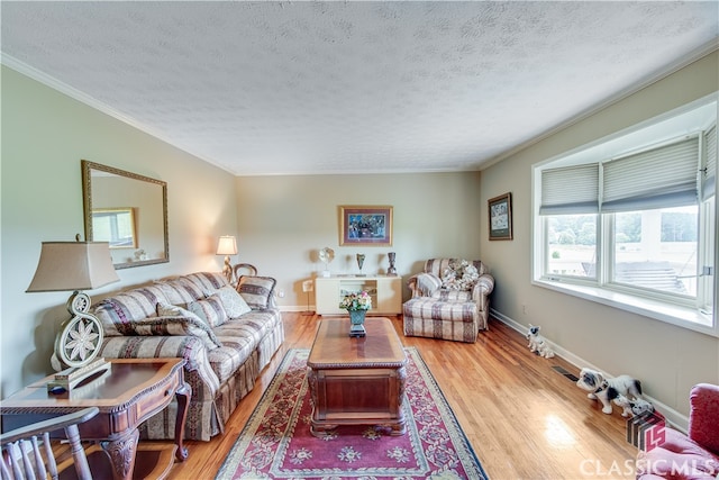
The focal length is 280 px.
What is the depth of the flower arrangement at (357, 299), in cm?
229.9
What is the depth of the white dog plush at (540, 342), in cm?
303.9
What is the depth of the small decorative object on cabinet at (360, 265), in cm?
466.0
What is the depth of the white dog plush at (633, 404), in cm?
192.9
